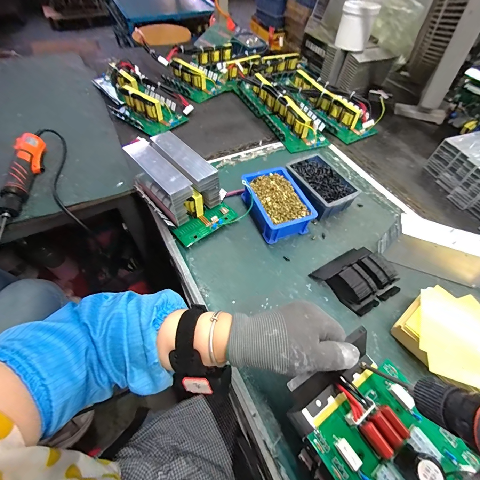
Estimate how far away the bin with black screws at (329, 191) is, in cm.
54.9
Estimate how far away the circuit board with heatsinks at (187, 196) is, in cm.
49.6
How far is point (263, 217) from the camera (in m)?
0.483
